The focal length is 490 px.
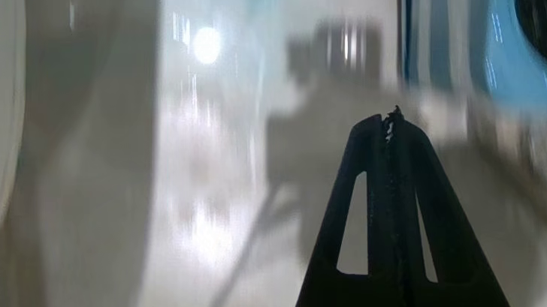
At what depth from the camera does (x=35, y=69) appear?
34.0 cm

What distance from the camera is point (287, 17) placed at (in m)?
0.338

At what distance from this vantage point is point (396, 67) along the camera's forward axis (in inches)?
13.51

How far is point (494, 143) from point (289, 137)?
150mm

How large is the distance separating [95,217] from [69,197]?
2.2 centimetres

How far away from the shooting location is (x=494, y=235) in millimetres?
363

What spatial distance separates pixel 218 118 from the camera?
1.140 feet

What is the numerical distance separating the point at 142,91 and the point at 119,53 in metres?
0.029

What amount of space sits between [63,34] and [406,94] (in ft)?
0.776

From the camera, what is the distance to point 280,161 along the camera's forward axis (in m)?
0.353

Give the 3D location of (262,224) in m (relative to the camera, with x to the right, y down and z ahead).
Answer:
(-0.007, 0.052, 0.360)

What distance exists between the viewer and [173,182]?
35.4 centimetres

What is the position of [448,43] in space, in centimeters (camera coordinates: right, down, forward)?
(8.6, -5.5, 22.9)

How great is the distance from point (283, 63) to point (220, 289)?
173mm

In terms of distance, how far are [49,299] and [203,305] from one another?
107mm

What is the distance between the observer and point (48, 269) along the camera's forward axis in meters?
0.362

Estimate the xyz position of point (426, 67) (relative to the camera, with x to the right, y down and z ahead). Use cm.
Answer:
(8.9, -5.0, 27.2)

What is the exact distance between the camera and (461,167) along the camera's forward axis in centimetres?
35.3
